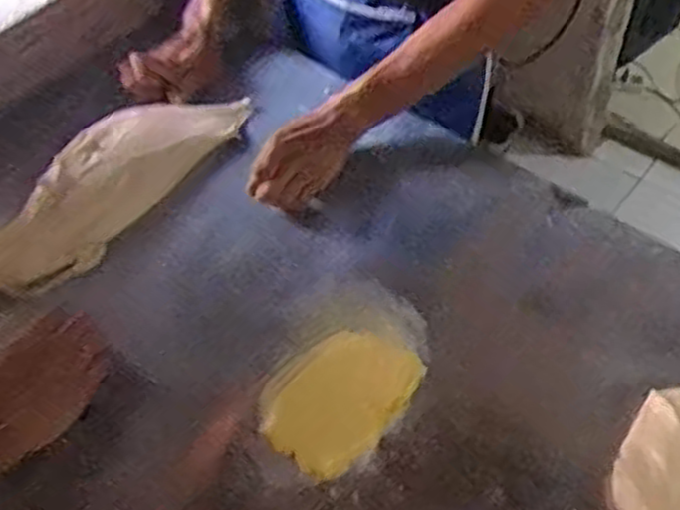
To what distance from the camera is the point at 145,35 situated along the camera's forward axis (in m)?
1.063

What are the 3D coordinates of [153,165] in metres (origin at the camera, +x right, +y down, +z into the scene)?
(-0.203, -0.097, 0.853)

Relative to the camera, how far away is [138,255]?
79.4 cm

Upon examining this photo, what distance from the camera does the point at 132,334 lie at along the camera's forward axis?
0.746 meters

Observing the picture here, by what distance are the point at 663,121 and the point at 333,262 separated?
154.2 centimetres

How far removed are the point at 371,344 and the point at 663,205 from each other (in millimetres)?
1580

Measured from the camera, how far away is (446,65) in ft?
2.834

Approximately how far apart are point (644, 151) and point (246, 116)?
1474 mm

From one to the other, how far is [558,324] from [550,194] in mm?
153

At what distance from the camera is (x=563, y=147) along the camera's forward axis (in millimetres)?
2100

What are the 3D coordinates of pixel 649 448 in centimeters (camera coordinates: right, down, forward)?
(24.6, 15.4, 62.1)

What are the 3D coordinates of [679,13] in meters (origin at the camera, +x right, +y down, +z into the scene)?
(1.067, -0.758, 2.455)

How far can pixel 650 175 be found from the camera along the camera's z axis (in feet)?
6.809

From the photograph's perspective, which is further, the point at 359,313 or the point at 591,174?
the point at 591,174

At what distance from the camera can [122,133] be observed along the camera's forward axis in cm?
84.4

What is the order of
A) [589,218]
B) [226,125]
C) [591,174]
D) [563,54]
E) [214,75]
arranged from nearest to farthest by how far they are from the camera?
1. [589,218]
2. [226,125]
3. [214,75]
4. [563,54]
5. [591,174]

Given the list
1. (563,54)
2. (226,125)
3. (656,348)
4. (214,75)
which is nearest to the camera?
(656,348)

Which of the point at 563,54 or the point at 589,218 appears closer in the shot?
the point at 589,218

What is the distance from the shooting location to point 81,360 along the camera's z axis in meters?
0.712

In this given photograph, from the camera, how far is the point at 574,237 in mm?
795

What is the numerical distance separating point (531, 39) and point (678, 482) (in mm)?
616

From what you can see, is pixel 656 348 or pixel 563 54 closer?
pixel 656 348

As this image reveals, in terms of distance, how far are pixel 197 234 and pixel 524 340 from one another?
1.137 feet
